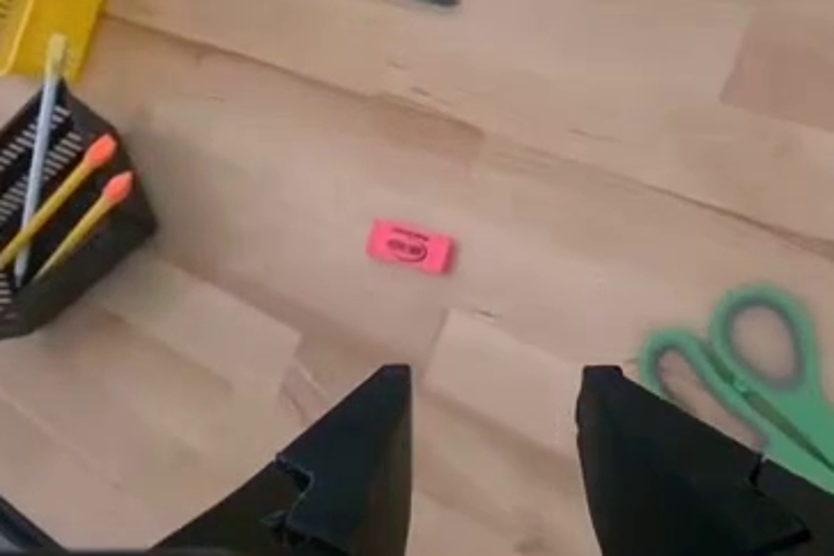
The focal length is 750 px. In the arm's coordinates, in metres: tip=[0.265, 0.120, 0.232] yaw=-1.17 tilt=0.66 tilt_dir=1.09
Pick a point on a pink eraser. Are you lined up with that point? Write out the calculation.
Pink eraser: pixel (410, 246)
Going straight down, the gripper lands at: (702, 376)
Error right in the image: about -0.144 m
Error up in the image: about 0.065 m
Image right, in the arm's axes = (cos(yaw), sin(yaw)) = (cos(-1.17), sin(-1.17)) = (0.390, -0.921)
Image up, in the arm's axes = (-sin(yaw), cos(yaw)) = (0.921, 0.390)
Move = error right * image right + error up * image up = -0.144 * (0.390, -0.921) + 0.065 * (0.921, 0.390) = (0.004, 0.158) m
Goal = tip + move = (0.265, 0.120) + (0.004, 0.158) = (0.269, 0.278) m
Distance to move = sqrt(0.004^2 + 0.158^2) = 0.158 m
Lined up (within 0.02 m)? 0.158 >= 0.02, so no
